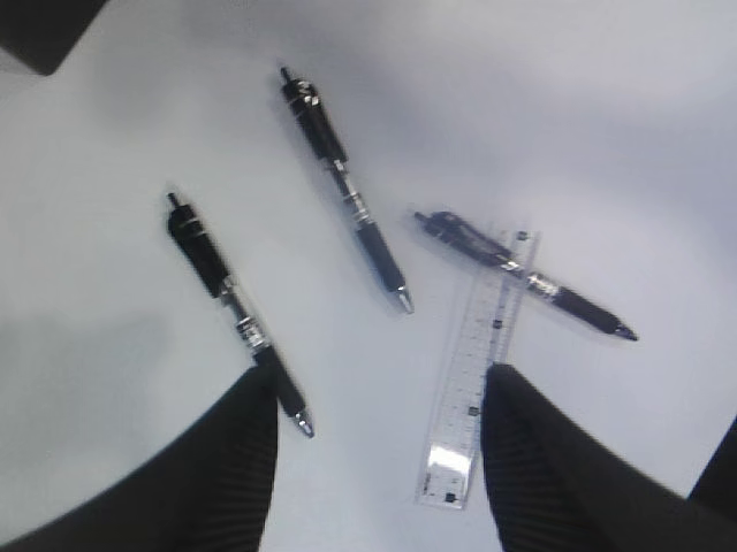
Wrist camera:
pixel 299,183 distance to camera = 30.7 centimetres.
pixel 251,248 vs pixel 253,444 nearer camera = Pixel 253,444.
pixel 665,251 z distance from camera = 33.3 centimetres.
